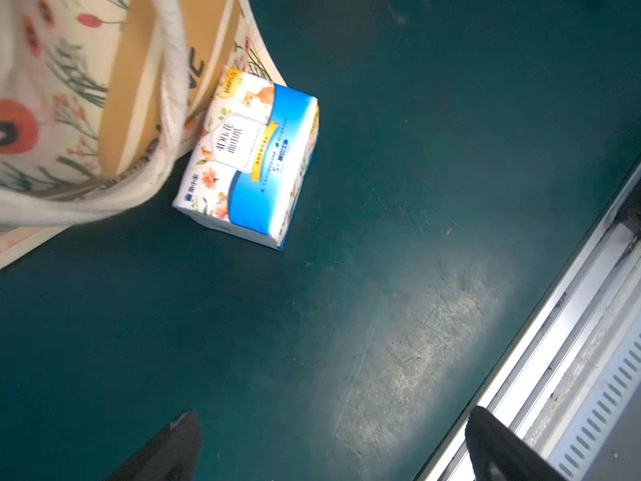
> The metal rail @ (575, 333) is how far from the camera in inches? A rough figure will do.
11
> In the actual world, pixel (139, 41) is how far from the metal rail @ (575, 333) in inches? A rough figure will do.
18
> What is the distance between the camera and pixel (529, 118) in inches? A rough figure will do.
13
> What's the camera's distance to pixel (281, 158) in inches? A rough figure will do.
9
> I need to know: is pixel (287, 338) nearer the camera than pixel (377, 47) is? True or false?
true
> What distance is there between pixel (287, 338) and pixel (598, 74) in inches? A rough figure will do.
19
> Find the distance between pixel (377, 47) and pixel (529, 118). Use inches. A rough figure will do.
8
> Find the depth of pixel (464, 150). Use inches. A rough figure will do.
13
